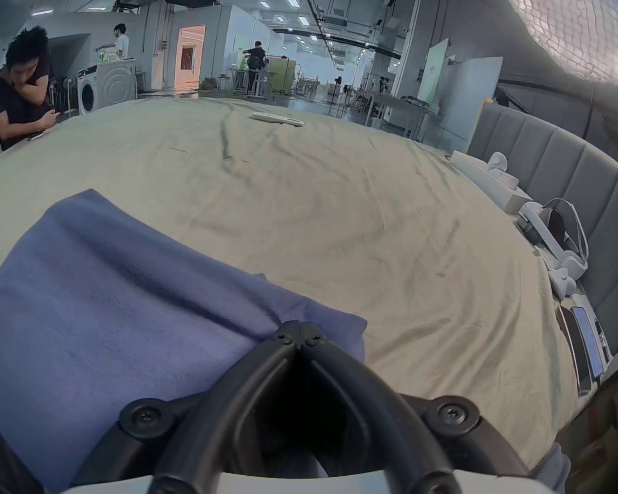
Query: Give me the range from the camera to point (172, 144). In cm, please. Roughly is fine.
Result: The camera sees point (172, 144) at a depth of 32cm.
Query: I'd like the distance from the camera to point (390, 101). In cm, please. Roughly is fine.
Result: Point (390, 101) is at a depth of 257cm.
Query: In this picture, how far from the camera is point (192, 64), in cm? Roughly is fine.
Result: In camera coordinates, point (192, 64) has a depth of 466cm.
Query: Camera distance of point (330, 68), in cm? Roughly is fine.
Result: Point (330, 68) appears at a camera distance of 498cm.
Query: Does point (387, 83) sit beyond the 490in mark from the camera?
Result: No.
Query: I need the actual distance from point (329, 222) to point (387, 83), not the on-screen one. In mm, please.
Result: The segment joining point (329, 222) and point (387, 83) has a length of 7130mm.
